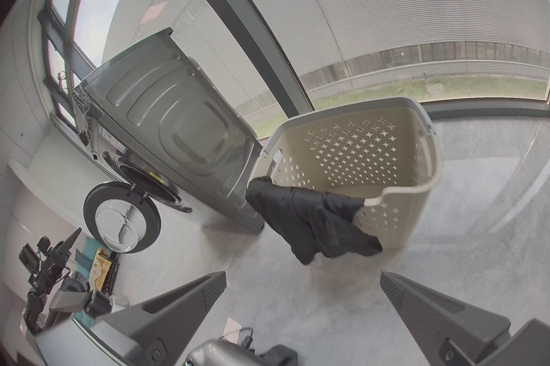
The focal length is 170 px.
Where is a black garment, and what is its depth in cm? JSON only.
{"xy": [314, 221], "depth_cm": 30.0}
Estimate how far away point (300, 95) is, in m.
0.757
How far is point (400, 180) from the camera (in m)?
0.519
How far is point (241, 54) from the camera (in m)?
0.641
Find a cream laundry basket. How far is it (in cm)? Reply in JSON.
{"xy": [374, 151], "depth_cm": 46.4}
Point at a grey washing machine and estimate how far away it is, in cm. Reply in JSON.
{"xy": [160, 125], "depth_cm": 38.5}
